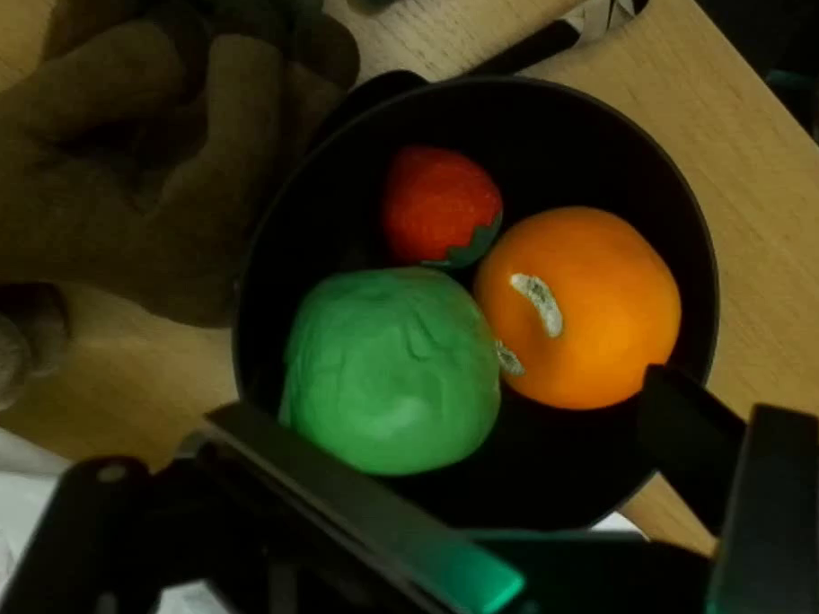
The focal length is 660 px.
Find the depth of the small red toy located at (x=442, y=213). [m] That's 0.232 m.
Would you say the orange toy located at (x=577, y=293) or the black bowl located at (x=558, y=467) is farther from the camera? The black bowl is the farther one.
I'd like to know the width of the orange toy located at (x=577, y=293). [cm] Somewhere near 6.0 cm.
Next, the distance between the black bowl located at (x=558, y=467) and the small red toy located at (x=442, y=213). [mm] Roughly 118 mm.
